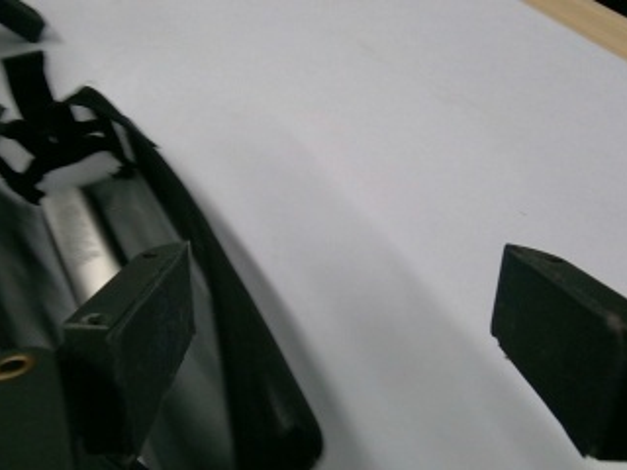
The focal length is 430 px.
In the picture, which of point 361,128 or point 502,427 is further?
point 361,128

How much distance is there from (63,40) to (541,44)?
372 mm

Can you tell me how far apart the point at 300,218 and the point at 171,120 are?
0.12 metres

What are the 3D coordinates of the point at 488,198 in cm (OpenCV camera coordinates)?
(10.2, -2.1, 25.2)

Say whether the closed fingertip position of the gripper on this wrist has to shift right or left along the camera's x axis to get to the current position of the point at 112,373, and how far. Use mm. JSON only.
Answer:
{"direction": "left", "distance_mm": 36}

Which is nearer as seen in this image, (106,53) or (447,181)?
(447,181)

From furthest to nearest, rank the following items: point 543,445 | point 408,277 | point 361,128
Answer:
point 361,128
point 408,277
point 543,445

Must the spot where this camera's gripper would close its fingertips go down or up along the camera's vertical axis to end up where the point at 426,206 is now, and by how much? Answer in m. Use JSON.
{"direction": "up", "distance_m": 0.023}

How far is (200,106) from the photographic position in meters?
0.29

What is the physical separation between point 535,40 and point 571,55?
0.03m

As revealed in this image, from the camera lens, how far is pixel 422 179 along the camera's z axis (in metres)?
0.26

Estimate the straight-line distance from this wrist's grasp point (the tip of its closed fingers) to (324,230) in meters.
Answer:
0.12

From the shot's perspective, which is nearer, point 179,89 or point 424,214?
point 424,214

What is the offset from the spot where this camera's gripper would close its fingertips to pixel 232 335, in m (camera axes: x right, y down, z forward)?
(-0.031, 0.025, 0.021)

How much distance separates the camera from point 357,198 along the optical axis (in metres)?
0.25

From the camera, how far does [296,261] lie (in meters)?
0.23

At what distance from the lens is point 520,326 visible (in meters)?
0.09

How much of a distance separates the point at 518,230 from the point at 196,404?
19.0 centimetres

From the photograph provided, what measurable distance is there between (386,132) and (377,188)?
48 millimetres

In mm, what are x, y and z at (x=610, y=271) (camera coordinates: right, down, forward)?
(157, 19, 228)

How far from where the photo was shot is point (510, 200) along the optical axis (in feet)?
0.82

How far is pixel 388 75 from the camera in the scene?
0.31 metres

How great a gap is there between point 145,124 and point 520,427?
26.9 centimetres

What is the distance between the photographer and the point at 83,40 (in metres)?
0.32

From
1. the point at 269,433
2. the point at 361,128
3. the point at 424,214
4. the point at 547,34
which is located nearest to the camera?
the point at 269,433

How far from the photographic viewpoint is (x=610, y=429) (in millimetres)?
69

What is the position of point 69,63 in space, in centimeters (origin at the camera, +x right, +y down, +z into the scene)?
(-18.1, -12.7, 30.8)
